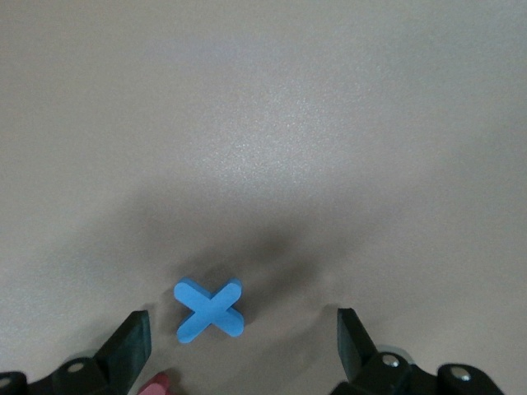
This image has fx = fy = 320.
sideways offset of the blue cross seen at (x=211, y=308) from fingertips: 0.014 m to the left
